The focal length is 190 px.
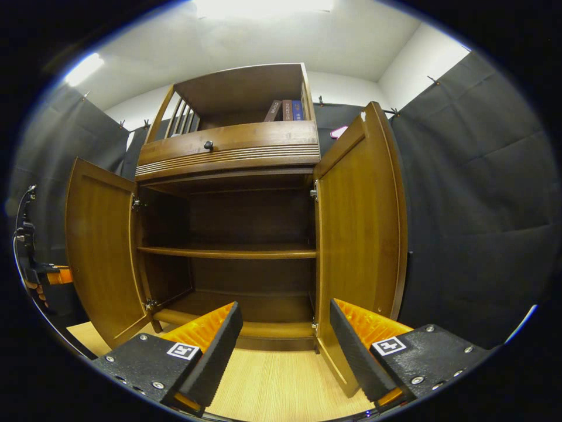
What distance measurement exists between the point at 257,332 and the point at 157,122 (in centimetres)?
87.4

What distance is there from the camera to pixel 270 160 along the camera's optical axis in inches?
17.04

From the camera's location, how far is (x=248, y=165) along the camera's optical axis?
433 millimetres

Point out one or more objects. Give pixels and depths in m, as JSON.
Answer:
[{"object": "wooden cabinet", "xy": [234, 153], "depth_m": 0.441}]

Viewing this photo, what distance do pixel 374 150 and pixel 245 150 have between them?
0.34 metres

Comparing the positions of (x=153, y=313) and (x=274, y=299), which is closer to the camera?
(x=153, y=313)

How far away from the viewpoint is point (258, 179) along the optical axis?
1.665ft

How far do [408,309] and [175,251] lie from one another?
1280 millimetres

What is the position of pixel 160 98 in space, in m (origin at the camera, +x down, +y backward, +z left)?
(-1.537, -1.484, 1.440)

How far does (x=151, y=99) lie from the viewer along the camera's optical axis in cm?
152.0

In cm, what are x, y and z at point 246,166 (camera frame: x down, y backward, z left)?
(-12.0, -43.3, 8.2)

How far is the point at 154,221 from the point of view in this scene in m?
0.55

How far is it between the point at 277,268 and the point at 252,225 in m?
0.25

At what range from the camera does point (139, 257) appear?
0.45m

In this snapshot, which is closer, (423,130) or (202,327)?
(202,327)

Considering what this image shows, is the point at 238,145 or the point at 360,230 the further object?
the point at 238,145

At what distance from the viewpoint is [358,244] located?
227mm

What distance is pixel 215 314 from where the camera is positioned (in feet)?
0.37
